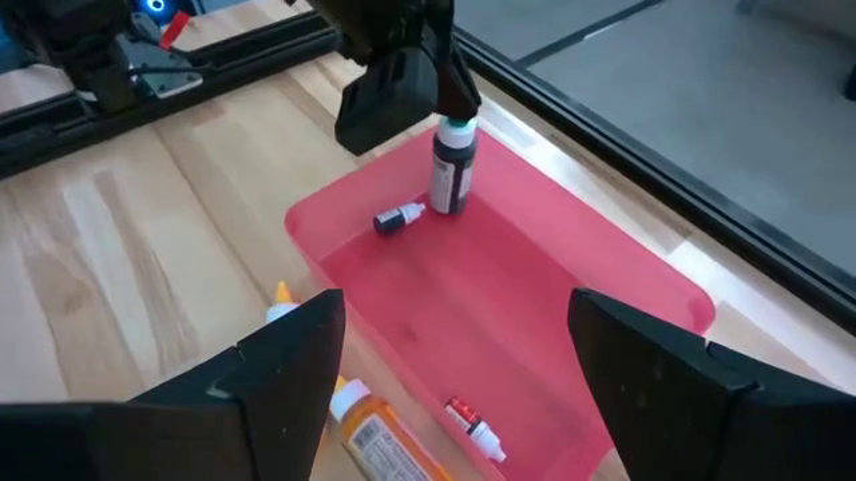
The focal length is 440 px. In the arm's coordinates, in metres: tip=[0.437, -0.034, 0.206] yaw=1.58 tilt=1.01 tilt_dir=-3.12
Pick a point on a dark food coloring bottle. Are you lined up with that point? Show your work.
Dark food coloring bottle: pixel (450, 170)
Where the gripper would land if lowered straight down: (452, 471)
Error right in the picture ≈ 0.004 m
Error up in the picture ≈ 0.208 m
Picture right, in the arm's axes = (cos(yaw), sin(yaw)) = (cos(1.58), sin(1.58)) = (-0.009, 1.000)
Picture up, in the arm's axes = (-sin(yaw), cos(yaw)) = (-1.000, -0.009)
Move = error right × picture right + error up × picture up = 0.004 × (-0.009, 1.000) + 0.208 × (-1.000, -0.009) = (-0.208, 0.002) m
Goal = tip + move = (0.437, -0.034) + (-0.208, 0.002) = (0.229, -0.032) m
Length of the move = √((-0.208)² + 0.002²) = 0.208 m
Lined up (within 0.02 m)? 0.208 ≥ 0.02, so no
